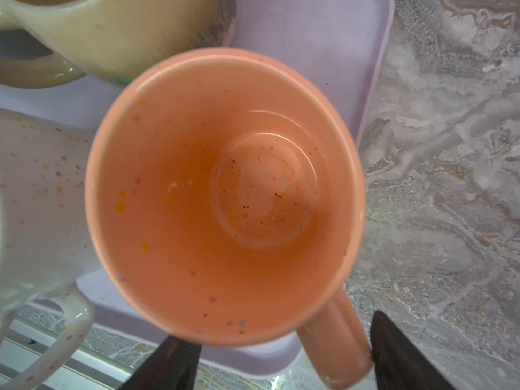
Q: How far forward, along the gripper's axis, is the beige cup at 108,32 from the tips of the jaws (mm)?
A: Approximately 43mm
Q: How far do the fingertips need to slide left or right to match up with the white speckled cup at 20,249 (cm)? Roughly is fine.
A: 10cm to the left
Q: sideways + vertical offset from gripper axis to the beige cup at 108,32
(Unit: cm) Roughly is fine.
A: 6cm to the left, 10cm up
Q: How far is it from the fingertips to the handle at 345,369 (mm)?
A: Approximately 27mm
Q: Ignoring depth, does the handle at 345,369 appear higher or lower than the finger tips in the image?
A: Lower
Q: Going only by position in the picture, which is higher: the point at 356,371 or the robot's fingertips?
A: The robot's fingertips
